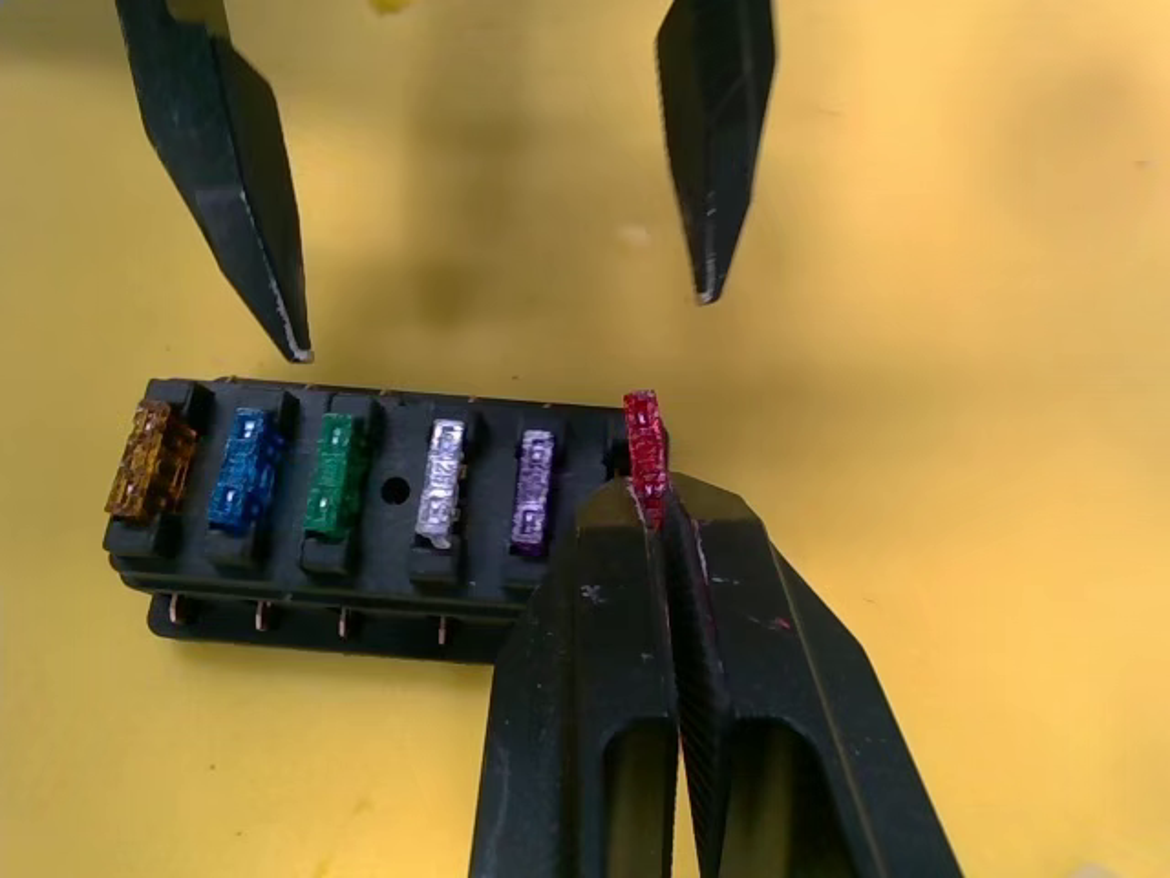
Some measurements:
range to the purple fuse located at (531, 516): 0.110 meters
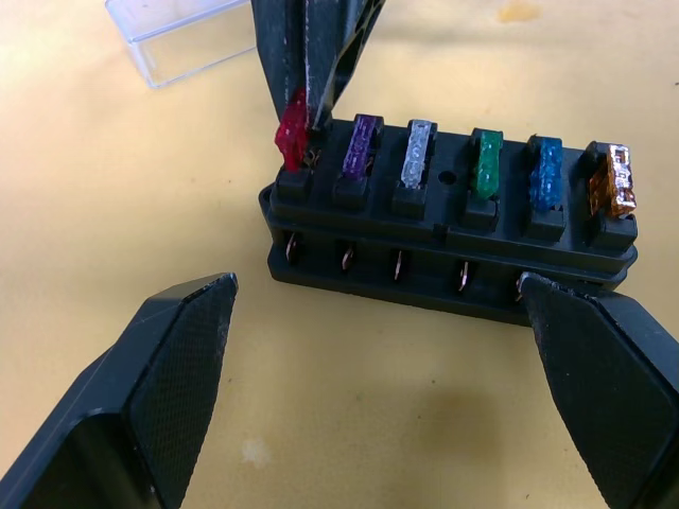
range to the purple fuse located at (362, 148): 0.108 meters
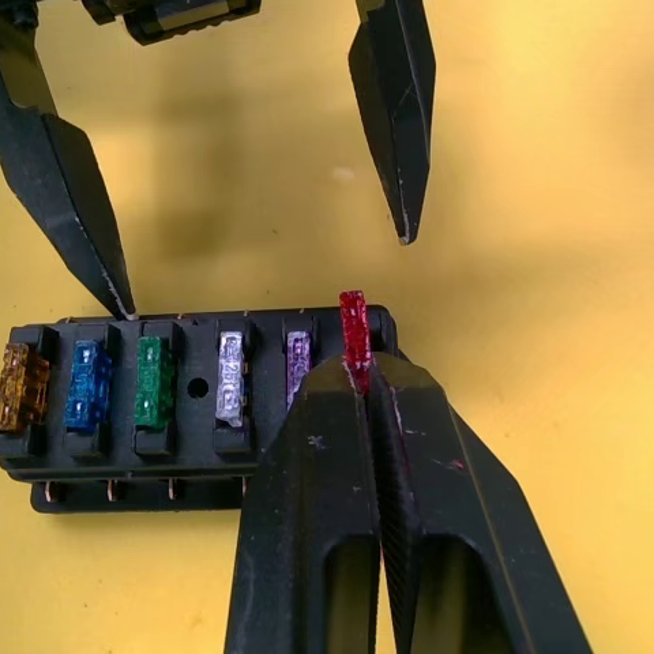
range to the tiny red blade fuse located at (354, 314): 0.109 meters
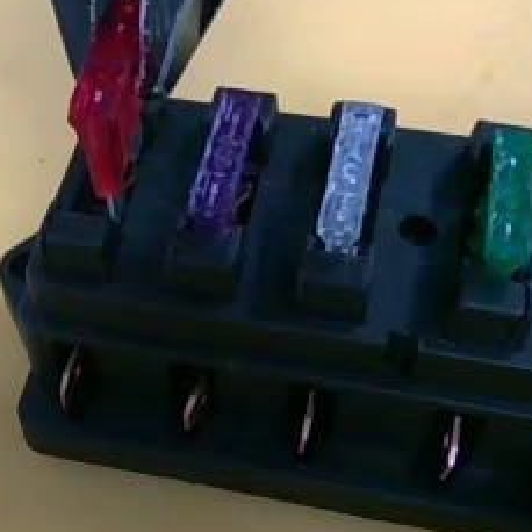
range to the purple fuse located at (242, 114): 0.110 meters
